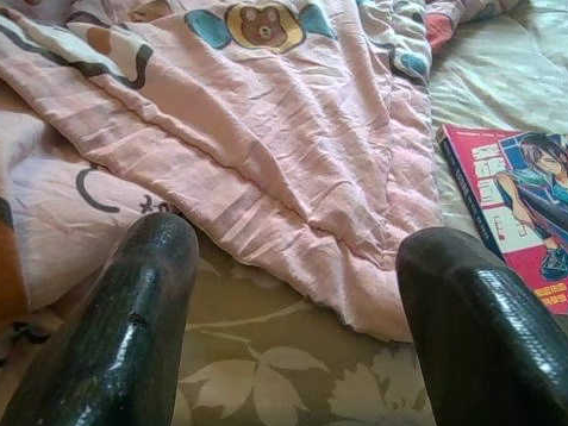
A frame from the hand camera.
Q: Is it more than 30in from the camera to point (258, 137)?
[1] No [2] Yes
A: 1
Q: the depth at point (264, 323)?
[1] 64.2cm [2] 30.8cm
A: 2
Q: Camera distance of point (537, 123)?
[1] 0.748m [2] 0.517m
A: 2
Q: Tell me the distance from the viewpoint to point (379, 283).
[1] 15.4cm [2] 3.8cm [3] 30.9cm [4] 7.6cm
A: 3
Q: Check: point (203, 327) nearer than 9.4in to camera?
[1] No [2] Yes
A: 1
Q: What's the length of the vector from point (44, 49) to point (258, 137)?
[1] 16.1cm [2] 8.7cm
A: 1
